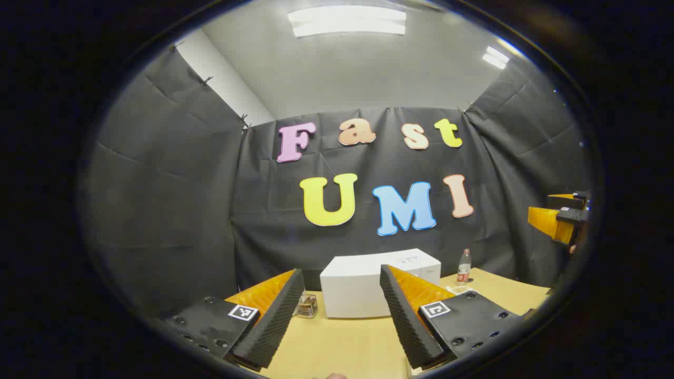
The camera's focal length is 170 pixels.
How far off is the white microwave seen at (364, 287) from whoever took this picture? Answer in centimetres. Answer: about 50.1 centimetres
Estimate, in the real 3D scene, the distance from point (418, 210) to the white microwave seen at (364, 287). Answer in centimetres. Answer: about 63.1 centimetres
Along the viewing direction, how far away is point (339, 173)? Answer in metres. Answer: about 1.060 metres
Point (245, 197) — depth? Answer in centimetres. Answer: about 103.3 centimetres
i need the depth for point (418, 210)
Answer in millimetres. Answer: about 924 millimetres
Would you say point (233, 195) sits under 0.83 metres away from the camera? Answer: no
